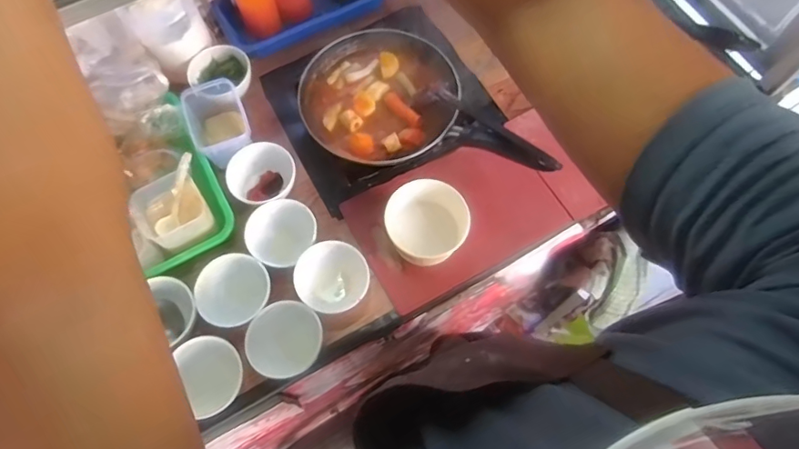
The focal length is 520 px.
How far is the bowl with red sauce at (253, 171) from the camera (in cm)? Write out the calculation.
Edge pixels: (225, 173), (295, 173)
Physical size ≈ 10.0 cm
Size in pixels = 295 − 225 = 70 px
Distance from the camera = focal length × physical size ÷ size in pixels = 520 × 10.0 ÷ 70 = 74.3 cm
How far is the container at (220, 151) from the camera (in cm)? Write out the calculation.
Edge pixels: (198, 84), (226, 167)
Physical size ≈ 12.8 cm
Size in pixels = √((226 − 198)² + (167 − 84)²) = 88 px
Distance from the camera = focal length × physical size ÷ size in pixels = 520 × 12.8 ÷ 88 = 75.6 cm
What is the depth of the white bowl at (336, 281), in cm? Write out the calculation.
Edge pixels: (292, 277), (370, 277)
Physical size ≈ 10.2 cm
Size in pixels = 370 − 292 = 78 px
Distance from the camera = focal length × physical size ÷ size in pixels = 520 × 10.2 ÷ 78 = 68.0 cm
